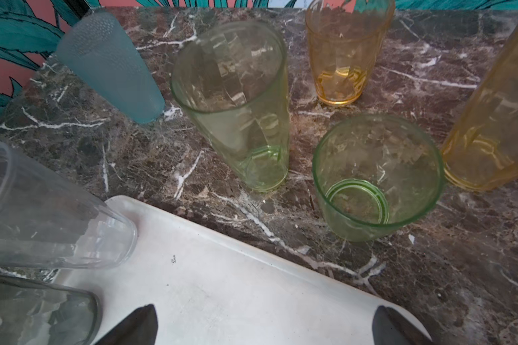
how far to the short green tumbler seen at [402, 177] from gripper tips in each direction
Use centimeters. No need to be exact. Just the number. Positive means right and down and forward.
[+12, -1, +11]
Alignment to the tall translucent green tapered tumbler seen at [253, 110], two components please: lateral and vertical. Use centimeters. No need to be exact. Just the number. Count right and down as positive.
[-1, -7]
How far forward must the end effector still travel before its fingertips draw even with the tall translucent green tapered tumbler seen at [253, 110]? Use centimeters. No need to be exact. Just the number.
9
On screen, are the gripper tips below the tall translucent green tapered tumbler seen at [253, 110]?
yes
